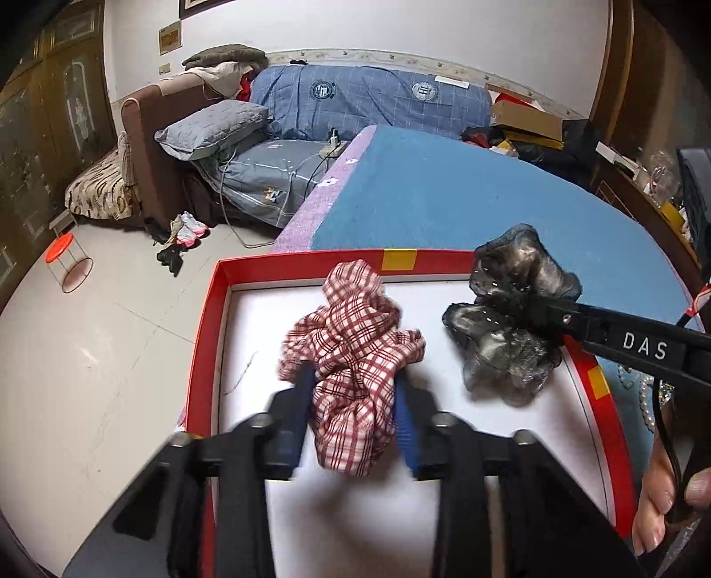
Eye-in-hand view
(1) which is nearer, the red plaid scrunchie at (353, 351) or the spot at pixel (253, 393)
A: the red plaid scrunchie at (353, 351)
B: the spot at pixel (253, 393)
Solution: A
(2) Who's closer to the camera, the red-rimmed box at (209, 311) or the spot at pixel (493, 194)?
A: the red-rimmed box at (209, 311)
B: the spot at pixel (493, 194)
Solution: A
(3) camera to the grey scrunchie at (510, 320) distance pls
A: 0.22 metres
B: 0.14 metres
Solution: B
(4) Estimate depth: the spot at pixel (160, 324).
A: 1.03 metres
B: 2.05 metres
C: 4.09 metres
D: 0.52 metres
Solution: A
